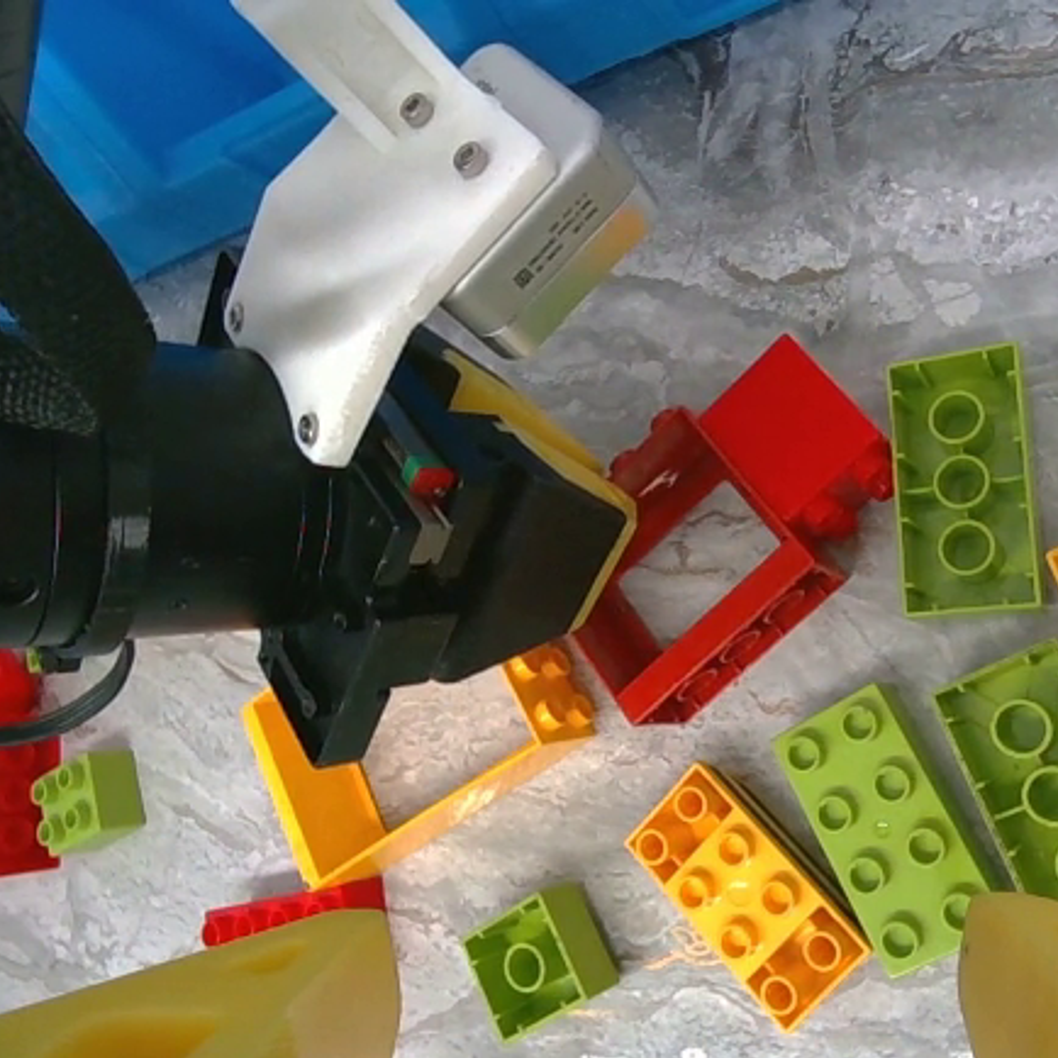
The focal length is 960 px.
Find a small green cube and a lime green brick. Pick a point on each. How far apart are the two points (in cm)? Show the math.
Small green cube: pixel (542, 961), depth ≈ 26.0 cm
Lime green brick: pixel (91, 803), depth ≈ 35.6 cm
Offset across the image ≈ 18.4 cm
Depth offset = 35.6 - 26.0 = 9.6 cm
Total distance = √(offset across the image² + depth offset²) = √(18.4² + 9.6²) = 20.8 cm
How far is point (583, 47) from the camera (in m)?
0.276
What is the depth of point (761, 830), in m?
0.240
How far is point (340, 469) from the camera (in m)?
0.176
